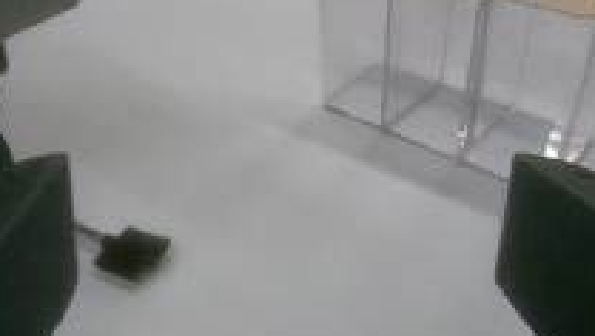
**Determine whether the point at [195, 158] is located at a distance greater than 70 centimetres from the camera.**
No

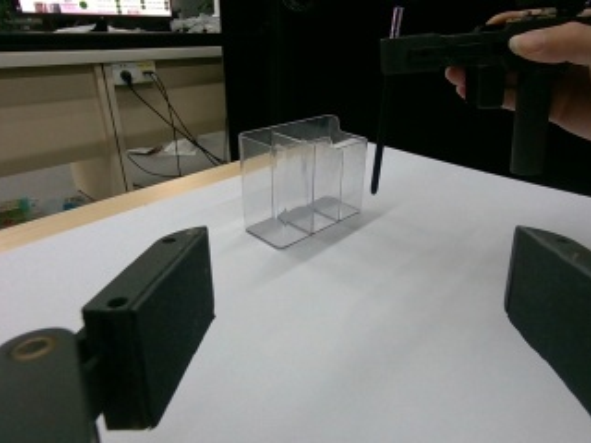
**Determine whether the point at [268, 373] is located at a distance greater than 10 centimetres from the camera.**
Yes

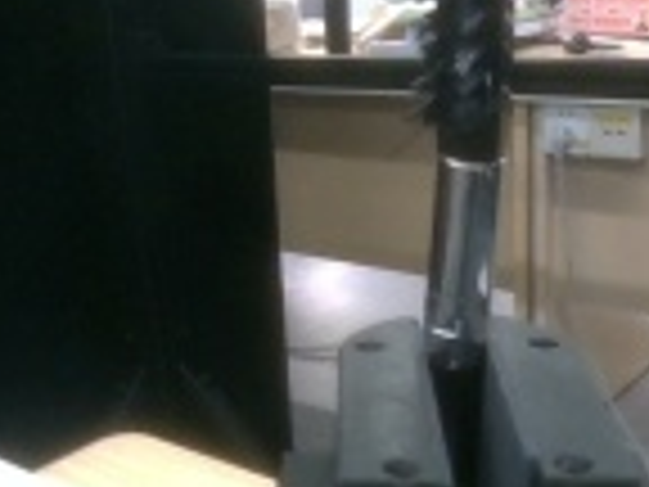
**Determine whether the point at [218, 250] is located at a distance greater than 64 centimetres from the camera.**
Yes

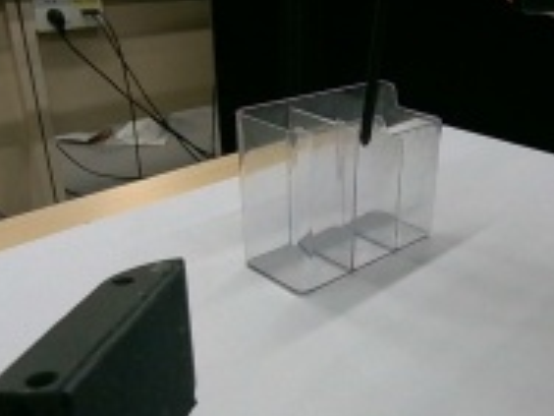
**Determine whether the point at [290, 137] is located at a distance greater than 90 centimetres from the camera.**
No

